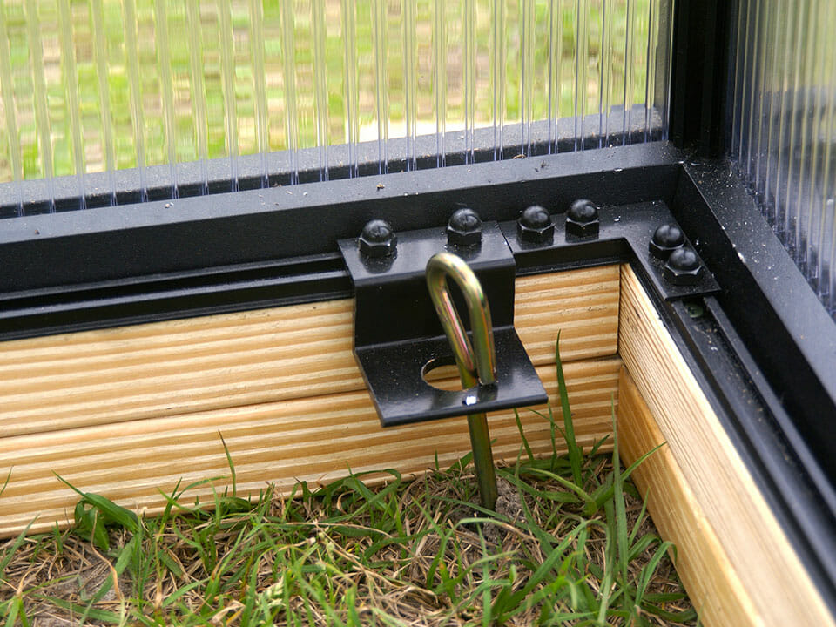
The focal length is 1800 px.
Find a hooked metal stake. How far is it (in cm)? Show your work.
Position in the image: (467, 353)
Edges: (451, 254), (493, 507)
Size in pixels = √((493 - 451)² + (507 - 254)²) = 256 px
Real size ≈ 8.5 cm
Distance from the camera = focal length × real size / size in pixels = 1800 × 8.5 / 256 = 59.8 cm
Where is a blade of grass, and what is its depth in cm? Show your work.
Position in the image: (567, 421)
Edges: (558, 332), (579, 485)
Size in pixels = √((579 - 558)² + (485 - 332)²) = 154 px
Real size ≈ 5.6 cm
Distance from the camera = focal length × real size / size in pixels = 1800 × 5.6 / 154 = 65.5 cm
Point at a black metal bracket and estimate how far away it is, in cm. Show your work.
Position in the image: (610, 247)
Edges: (505, 235), (707, 268)
Size in pixels = √((707 - 505)² + (268 - 235)²) = 205 px
Real size ≈ 7.3 cm
Distance from the camera = focal length × real size / size in pixels = 1800 × 7.3 / 205 = 64.1 cm
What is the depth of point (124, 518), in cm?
63.8
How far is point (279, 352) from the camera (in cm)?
63.3
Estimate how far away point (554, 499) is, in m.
0.641
